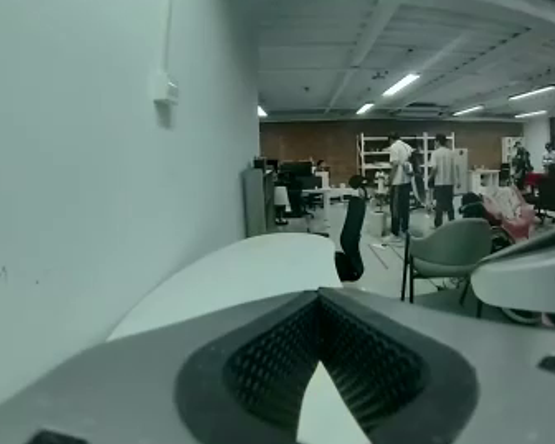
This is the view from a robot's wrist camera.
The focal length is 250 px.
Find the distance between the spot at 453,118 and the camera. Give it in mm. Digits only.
4037
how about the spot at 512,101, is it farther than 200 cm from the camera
yes
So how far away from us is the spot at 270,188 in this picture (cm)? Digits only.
225.1
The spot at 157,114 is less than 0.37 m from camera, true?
no
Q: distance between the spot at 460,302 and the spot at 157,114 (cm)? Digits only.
213.9
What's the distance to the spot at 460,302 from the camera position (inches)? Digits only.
62.2
